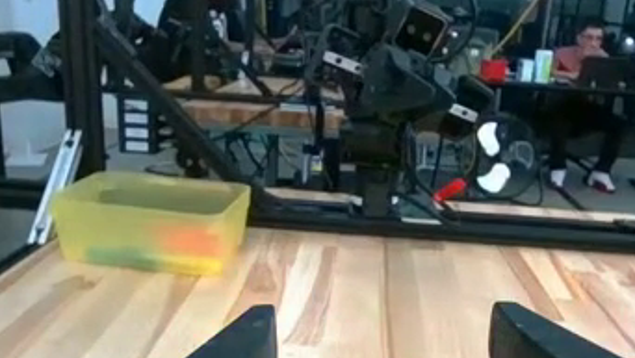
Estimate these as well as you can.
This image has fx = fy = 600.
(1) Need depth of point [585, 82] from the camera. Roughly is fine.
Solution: 4309 mm
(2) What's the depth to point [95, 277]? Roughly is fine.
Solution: 586 mm
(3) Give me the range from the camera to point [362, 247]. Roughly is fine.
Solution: 706 mm
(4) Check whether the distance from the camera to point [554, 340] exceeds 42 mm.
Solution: yes
